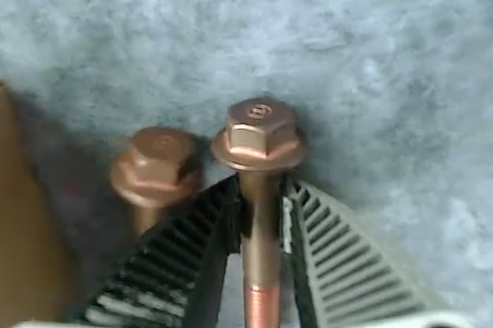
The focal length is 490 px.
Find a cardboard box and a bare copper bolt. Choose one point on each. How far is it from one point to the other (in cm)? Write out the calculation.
Cardboard box: at (1, 259), depth ≈ 10.4 cm
Bare copper bolt: at (156, 172), depth ≈ 10.5 cm
Offset in the image plane ≈ 3.7 cm
Depth offset = 10.5 - 10.4 = 0.1 cm
Distance = √(offset in the image plane² + depth offset²) = √(3.7² + 0.1²) = 3.7 cm
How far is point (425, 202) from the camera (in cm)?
12.1
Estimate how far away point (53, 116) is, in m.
0.117
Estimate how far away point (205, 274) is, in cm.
9.5
